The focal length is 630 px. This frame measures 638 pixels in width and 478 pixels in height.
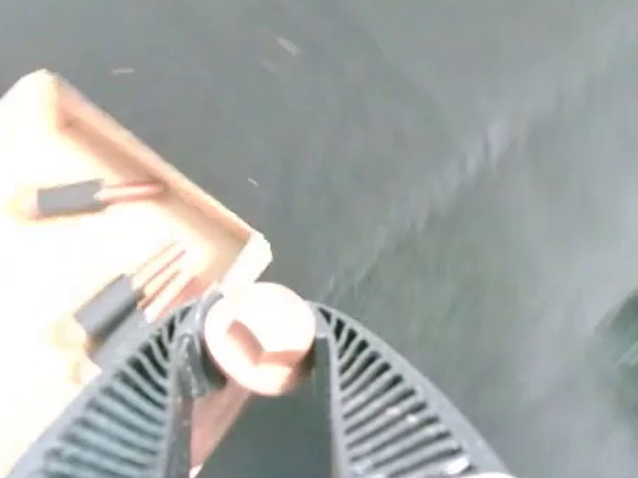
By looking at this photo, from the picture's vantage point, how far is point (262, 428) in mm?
317

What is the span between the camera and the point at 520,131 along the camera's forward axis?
1.196ft

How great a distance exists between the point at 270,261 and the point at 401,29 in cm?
16.3

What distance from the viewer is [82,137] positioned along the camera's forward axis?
366 millimetres

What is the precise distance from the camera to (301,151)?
0.356m

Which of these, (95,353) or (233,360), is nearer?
(233,360)

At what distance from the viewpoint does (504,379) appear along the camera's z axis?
328mm

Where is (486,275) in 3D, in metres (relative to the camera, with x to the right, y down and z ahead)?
(0.090, 0.019, 0.342)

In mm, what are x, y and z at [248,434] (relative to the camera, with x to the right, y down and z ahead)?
(-35, 97, 316)

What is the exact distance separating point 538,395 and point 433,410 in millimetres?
253

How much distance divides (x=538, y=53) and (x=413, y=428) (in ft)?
1.102

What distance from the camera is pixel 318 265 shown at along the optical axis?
33.9 cm

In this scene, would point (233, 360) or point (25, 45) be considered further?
point (25, 45)

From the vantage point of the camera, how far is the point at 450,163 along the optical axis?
35.9 cm

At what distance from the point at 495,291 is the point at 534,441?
76 mm

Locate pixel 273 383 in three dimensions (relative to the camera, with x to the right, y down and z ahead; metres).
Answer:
(-0.008, 0.026, 0.116)

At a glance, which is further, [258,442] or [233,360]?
[258,442]

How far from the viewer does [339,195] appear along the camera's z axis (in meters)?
0.350

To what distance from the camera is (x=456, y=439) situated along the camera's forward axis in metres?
0.092

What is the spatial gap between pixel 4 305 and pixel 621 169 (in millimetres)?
346

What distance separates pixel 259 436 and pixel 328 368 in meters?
0.221
